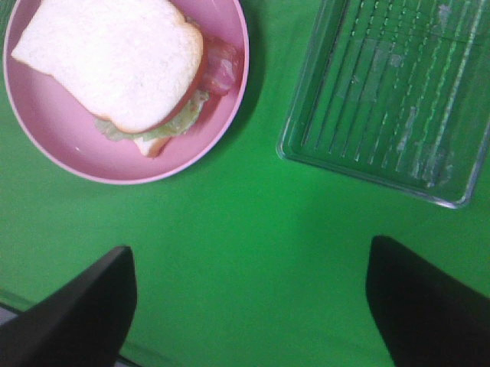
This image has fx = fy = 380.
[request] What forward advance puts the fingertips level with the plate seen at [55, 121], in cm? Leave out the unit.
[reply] 23.1
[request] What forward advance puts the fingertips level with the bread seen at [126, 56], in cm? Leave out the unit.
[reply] 19.4
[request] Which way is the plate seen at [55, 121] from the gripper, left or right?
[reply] left
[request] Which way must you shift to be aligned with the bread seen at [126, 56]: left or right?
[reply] left
